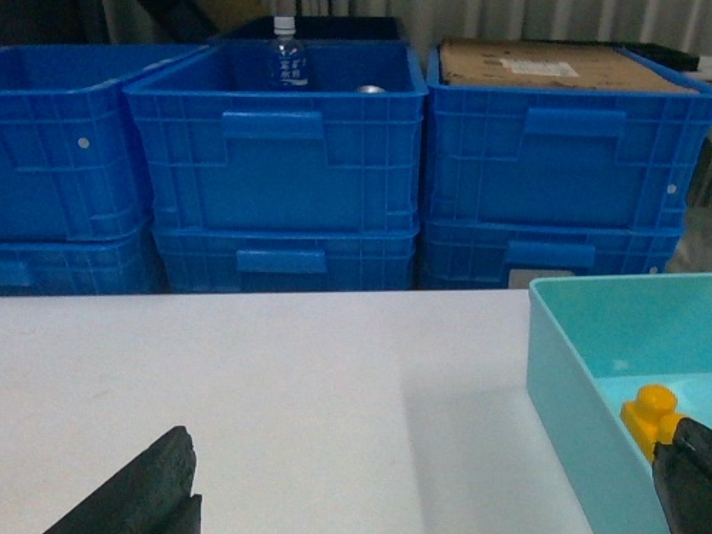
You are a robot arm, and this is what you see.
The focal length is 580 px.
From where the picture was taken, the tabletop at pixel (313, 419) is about eighteen inches away.
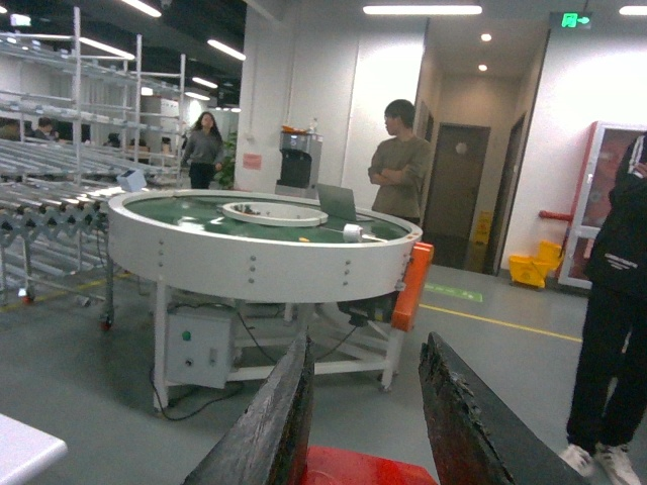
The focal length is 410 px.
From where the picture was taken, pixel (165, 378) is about sixty-seven inches away.
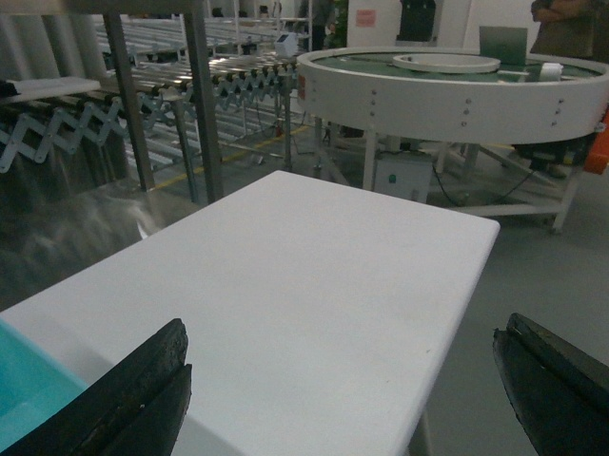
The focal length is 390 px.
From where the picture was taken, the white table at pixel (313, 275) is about twenty-two inches away.
